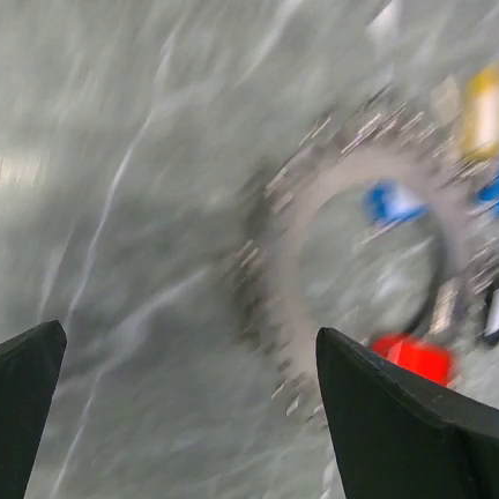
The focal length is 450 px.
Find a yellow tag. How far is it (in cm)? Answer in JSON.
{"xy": [488, 104], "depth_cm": 24.1}
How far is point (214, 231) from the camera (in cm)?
20.4
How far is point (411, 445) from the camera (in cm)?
8.1
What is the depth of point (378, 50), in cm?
21.9
